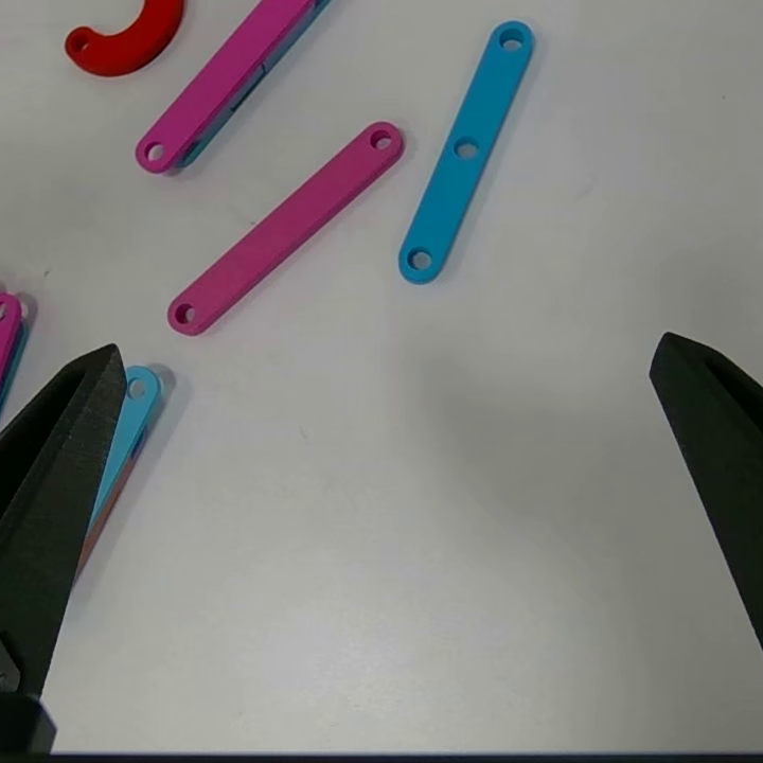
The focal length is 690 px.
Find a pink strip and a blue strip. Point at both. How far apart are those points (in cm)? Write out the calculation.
Pink strip: at (370, 155), depth ≈ 29.1 cm
Blue strip: at (497, 77), depth ≈ 28.4 cm
Offset in the image plane ≈ 6.0 cm
Depth offset = 29.1 − 28.4 = 0.7 cm
Straight-line distance = √(offset in the image plane² + depth offset²) = √(6.0² + 0.7²) = 6.0 cm
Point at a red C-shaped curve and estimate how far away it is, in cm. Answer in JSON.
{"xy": [106, 54], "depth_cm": 33.4}
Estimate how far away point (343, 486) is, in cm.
27.7
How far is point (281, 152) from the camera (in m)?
0.31
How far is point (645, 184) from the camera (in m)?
0.27
